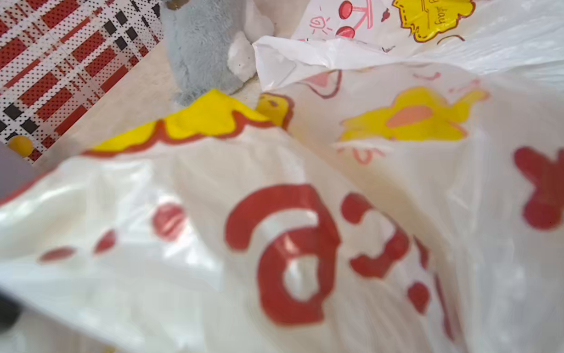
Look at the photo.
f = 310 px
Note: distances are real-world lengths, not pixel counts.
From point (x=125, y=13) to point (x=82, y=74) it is 15 centimetres.
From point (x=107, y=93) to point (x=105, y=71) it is 7 centimetres.
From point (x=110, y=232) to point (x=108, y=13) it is 67 centimetres.
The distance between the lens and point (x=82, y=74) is 55 centimetres.
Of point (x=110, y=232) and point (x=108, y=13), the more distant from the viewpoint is point (x=108, y=13).
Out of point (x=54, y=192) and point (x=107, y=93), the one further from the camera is point (x=107, y=93).
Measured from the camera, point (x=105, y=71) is 58 centimetres away.
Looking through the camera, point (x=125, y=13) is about 58 centimetres away.
